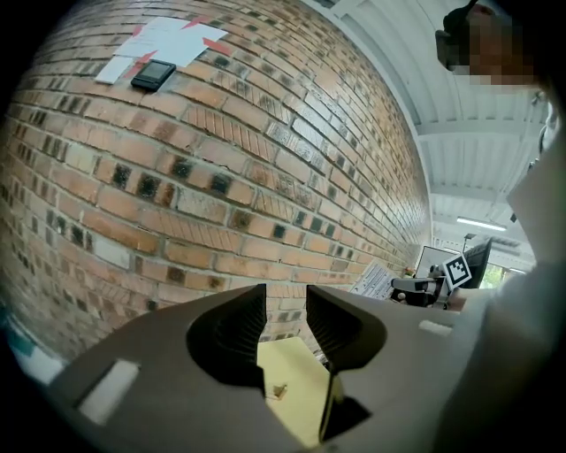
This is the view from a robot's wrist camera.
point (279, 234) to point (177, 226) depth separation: 12.4 centimeters
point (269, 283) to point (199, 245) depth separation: 10.9 centimeters
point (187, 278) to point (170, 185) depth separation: 4.9 centimeters
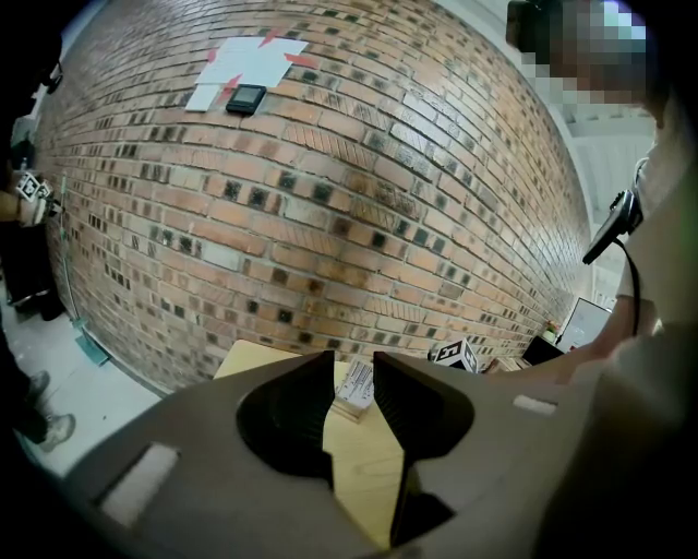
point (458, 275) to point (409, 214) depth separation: 9.7 centimeters
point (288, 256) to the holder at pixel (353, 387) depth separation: 5.6 centimeters
